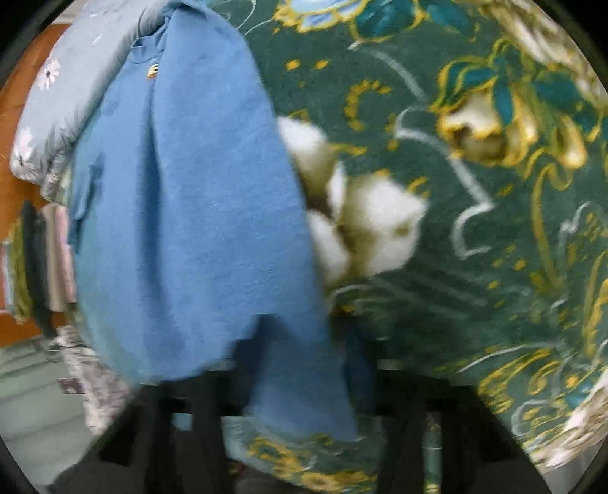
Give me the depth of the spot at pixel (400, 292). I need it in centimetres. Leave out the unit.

11.3

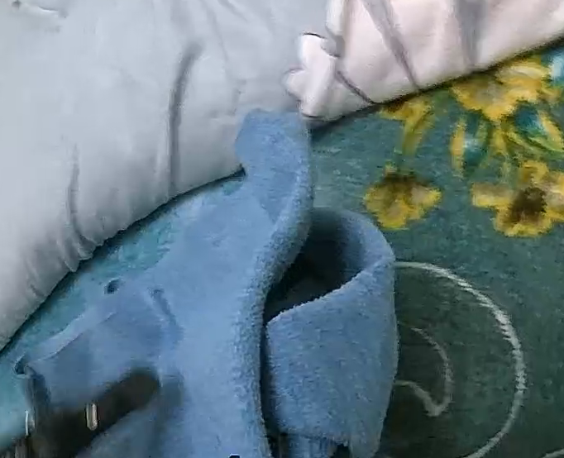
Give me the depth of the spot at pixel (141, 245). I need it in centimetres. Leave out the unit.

27.8

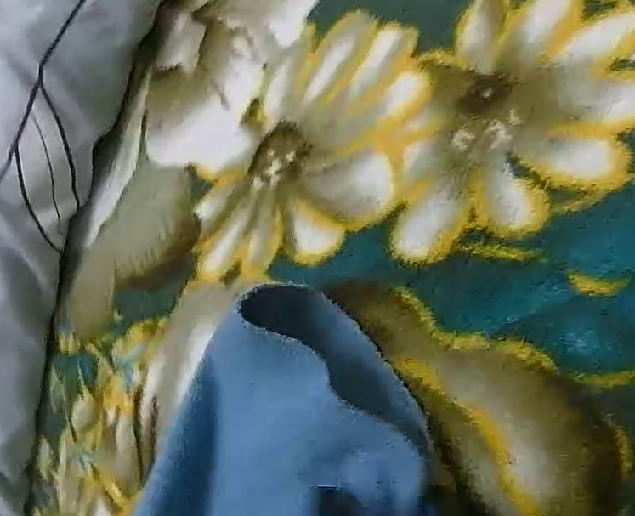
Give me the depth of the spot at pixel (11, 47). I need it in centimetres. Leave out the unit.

19.7

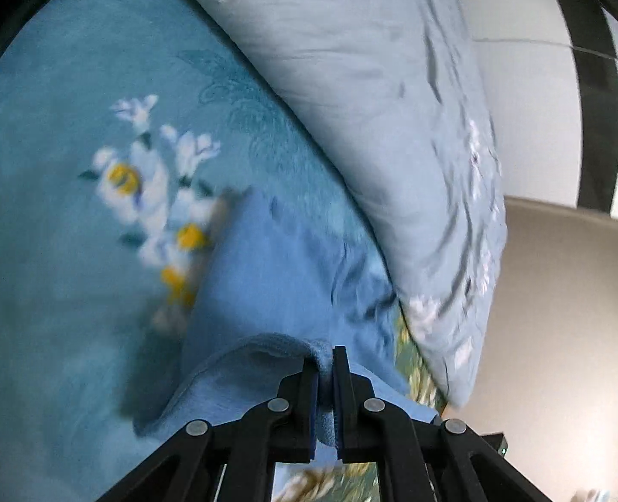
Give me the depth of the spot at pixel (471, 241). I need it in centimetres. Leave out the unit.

49.9

